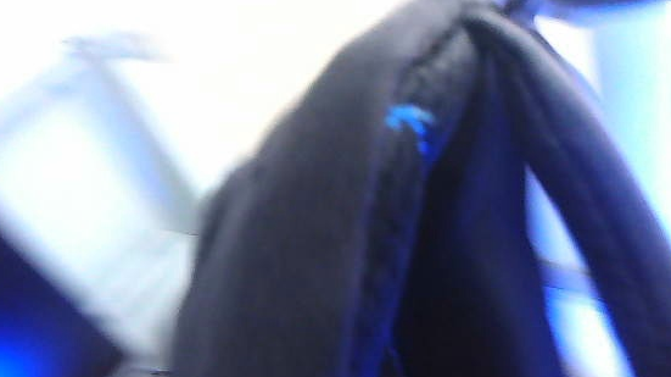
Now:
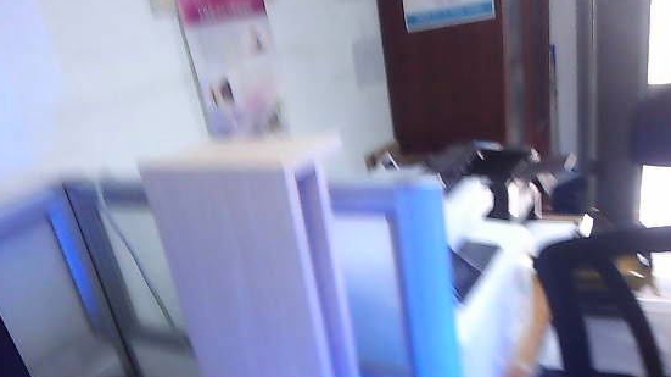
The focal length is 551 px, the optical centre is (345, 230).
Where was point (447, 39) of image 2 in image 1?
out of view
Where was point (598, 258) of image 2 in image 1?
out of view
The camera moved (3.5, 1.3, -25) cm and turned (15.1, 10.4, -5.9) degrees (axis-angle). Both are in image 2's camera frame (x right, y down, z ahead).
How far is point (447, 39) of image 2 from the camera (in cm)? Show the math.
In image 1: out of view, so can't triangulate
Estimated depth ≈ 202.4 cm
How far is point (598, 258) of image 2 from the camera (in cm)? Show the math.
In image 1: out of view, so can't triangulate
Estimated depth ≈ 87.2 cm
